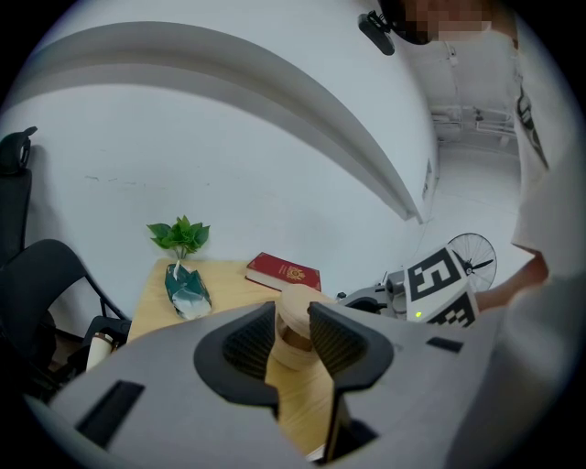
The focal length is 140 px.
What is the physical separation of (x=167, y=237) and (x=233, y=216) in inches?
9.85

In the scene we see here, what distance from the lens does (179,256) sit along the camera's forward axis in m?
0.441

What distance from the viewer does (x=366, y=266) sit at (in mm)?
1309

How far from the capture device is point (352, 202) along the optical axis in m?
0.870

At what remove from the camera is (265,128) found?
1.521 ft

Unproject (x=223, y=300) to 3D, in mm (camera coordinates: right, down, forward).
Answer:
(-197, 191, 348)

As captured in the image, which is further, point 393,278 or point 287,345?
point 287,345

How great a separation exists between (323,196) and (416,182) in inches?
47.70

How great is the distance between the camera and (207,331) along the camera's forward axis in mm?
60

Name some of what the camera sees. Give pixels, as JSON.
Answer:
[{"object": "lid", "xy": [298, 307]}]

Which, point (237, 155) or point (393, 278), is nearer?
point (393, 278)

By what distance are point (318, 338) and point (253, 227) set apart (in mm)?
534

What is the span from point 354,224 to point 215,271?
91.3 centimetres

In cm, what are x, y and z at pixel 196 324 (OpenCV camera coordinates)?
(-5.8, 5.5, 6.5)

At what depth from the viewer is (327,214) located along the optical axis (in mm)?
781

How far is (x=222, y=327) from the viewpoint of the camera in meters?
0.066

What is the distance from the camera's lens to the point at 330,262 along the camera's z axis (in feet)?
3.115

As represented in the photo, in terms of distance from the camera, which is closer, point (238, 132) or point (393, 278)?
point (393, 278)
